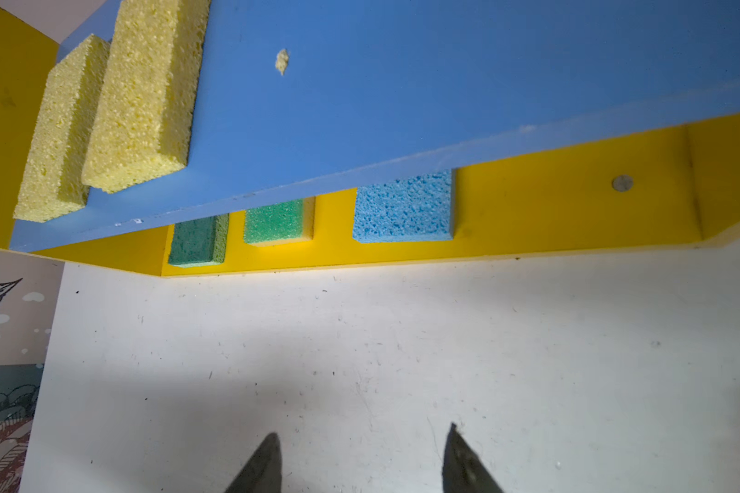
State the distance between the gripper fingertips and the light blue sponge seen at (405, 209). Looks like 16.5 cm.
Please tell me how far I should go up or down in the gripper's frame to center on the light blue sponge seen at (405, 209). Shift 2.5 cm up.
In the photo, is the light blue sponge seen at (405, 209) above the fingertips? Yes.
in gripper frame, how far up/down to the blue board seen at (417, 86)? Move 9.3 cm up.
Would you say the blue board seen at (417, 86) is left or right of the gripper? Pretty sure it's right.
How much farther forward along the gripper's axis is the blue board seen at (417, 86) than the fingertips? Approx. 5.3 cm.
